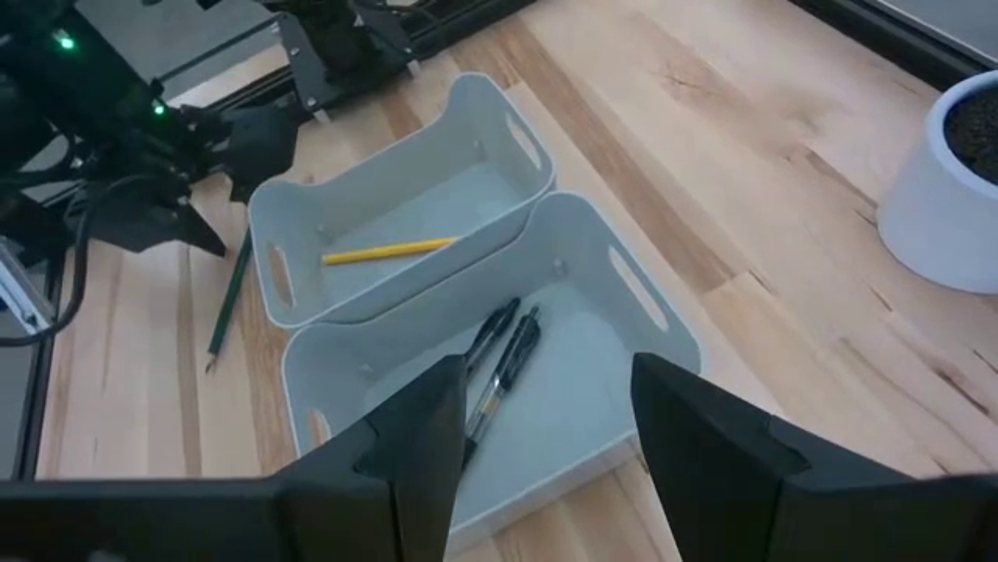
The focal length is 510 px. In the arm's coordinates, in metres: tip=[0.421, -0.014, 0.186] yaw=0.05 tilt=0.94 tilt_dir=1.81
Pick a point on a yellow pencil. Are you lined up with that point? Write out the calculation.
Yellow pencil: at (390, 250)
Going straight down, the gripper lands at: (611, 510)
Error right in the picture ≈ -0.150 m
Error up in the picture ≈ 0.193 m
Picture right, in the arm's axes = (cos(yaw), sin(yaw)) = (cos(0.05), sin(0.05)) = (0.999, 0.050)
Picture up, in the arm's axes = (-sin(yaw), cos(yaw)) = (-0.050, 0.999)
Move = error right × picture right + error up × picture up = -0.150 × (0.999, 0.050) + 0.193 × (-0.050, 0.999) = (-0.159, 0.185) m
Goal = tip + move = (0.421, -0.014) + (-0.159, 0.185) = (0.262, 0.171) m
Length of the move = √((-0.159)² + 0.185²) = 0.244 m
Lined up (within 0.02 m)? 0.244 ≥ 0.02, so no
